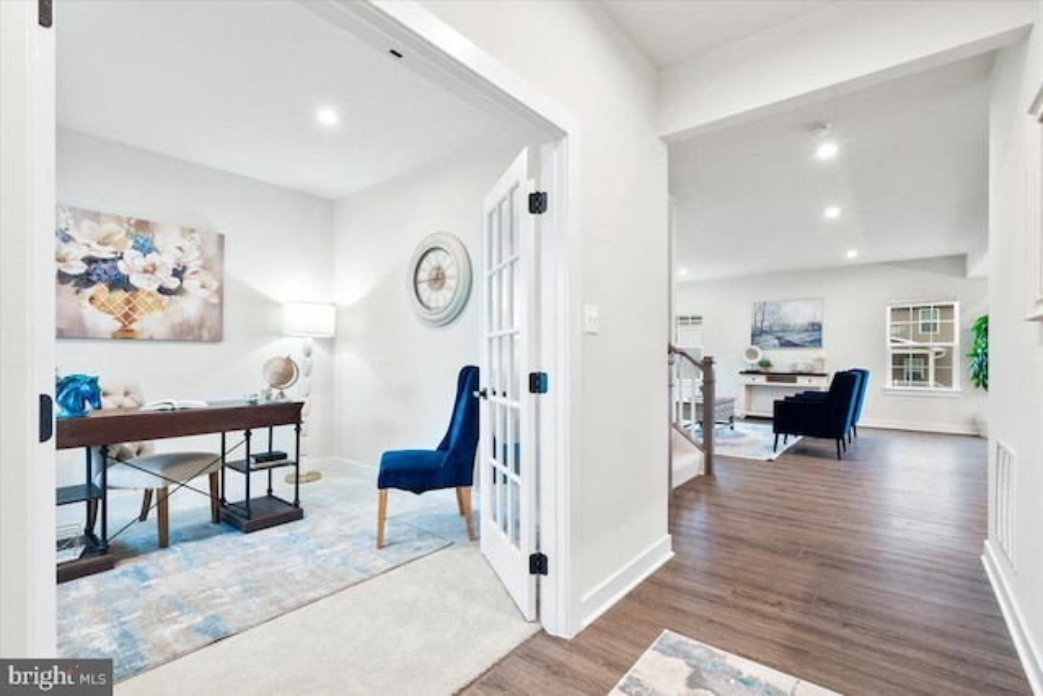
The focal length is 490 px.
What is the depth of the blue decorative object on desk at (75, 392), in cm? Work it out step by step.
Opposite edges: (54, 396), (101, 396)
Physical span: about 23.6 cm
Span in pixels = 101 - 54 = 47 px
Distance from the camera = focal length * physical span / span in pixels = 490 * 23.6 / 47 = 246.0 cm
